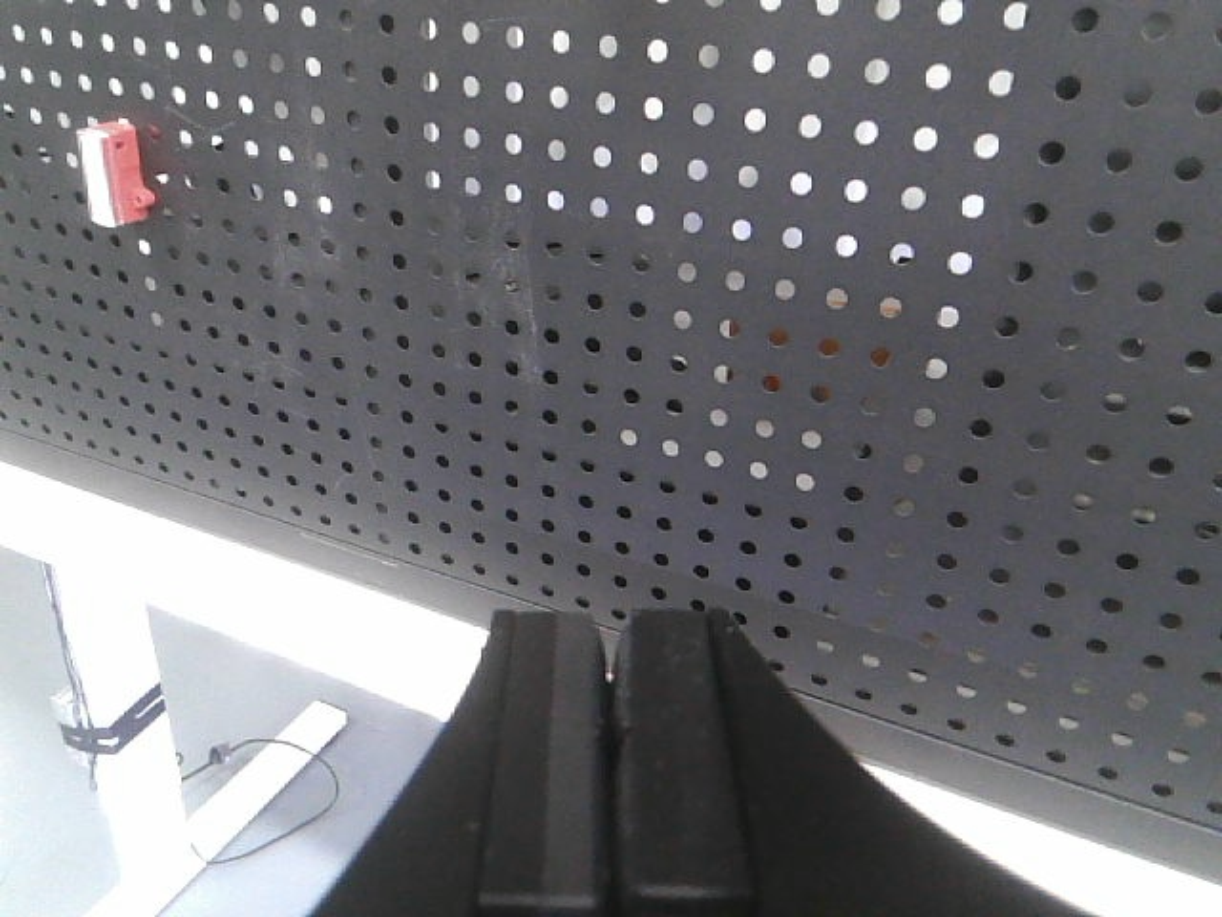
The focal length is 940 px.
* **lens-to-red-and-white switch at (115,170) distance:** 36 centimeters.
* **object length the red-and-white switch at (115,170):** 4 centimeters.
